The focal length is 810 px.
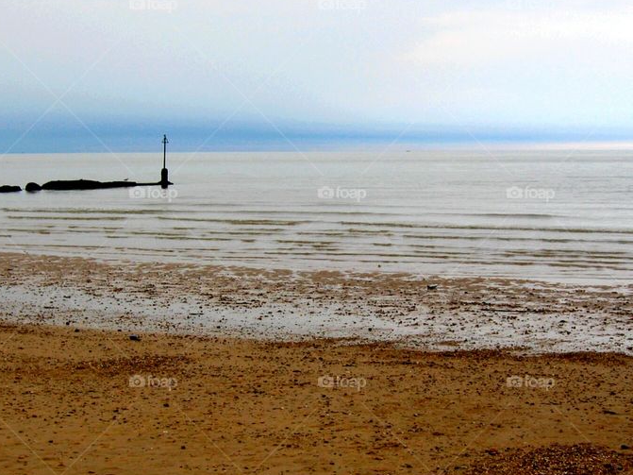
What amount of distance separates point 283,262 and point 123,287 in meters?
6.56

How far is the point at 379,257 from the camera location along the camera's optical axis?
2847 cm

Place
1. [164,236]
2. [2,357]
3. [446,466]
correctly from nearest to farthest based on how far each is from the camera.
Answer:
1. [446,466]
2. [2,357]
3. [164,236]

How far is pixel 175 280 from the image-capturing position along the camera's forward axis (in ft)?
76.0

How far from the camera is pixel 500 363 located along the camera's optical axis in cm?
1337

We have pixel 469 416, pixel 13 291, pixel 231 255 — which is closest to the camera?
pixel 469 416

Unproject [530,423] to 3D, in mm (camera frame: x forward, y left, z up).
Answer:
(9995, -2643, -2294)

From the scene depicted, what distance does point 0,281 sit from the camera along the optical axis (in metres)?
22.9

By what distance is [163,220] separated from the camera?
44.3m

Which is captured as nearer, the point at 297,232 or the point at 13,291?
the point at 13,291

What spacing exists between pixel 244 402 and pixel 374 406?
5.65 ft

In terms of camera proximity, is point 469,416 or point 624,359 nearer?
point 469,416

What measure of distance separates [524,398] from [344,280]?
478 inches

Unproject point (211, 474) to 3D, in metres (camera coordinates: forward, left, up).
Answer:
(8.24, 1.06, -2.40)

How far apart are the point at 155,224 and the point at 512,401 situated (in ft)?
109

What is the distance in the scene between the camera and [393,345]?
14918mm

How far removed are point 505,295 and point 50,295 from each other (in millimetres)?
11480

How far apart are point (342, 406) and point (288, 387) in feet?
3.90

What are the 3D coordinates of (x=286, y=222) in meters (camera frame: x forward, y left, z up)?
(42.38, 1.57, 0.78)

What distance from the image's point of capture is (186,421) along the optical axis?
9.96 meters

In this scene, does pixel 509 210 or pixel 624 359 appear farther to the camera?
pixel 509 210

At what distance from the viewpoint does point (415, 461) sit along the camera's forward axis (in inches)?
341

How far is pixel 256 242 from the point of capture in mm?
33649
